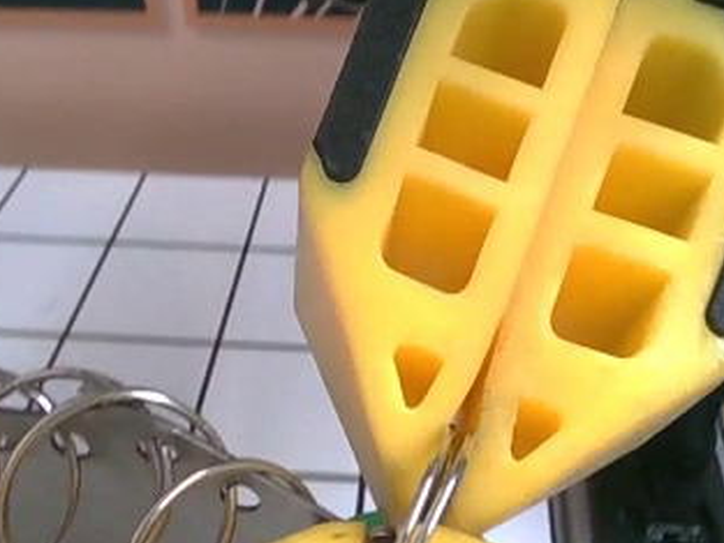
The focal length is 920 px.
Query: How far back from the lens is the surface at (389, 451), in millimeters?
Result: 94 mm.
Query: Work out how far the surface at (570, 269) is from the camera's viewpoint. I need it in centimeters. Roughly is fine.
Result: 10 cm.
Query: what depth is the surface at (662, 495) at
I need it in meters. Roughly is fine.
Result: 0.47 m.
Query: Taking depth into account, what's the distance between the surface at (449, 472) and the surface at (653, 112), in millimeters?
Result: 49 mm.
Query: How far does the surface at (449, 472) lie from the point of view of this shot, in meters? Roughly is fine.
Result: 0.09 m.
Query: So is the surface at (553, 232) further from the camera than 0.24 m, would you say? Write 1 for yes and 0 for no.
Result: 0
